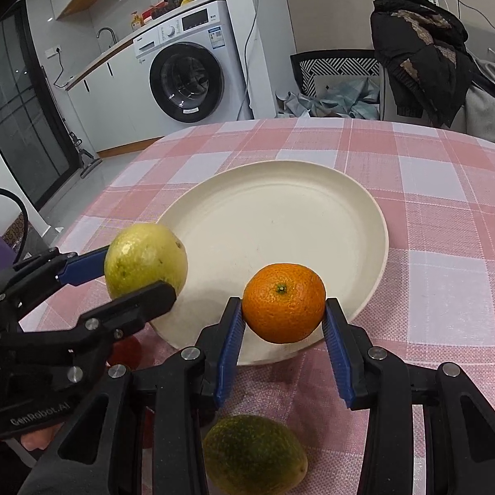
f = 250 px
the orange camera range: 0.104m
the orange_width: 0.037m
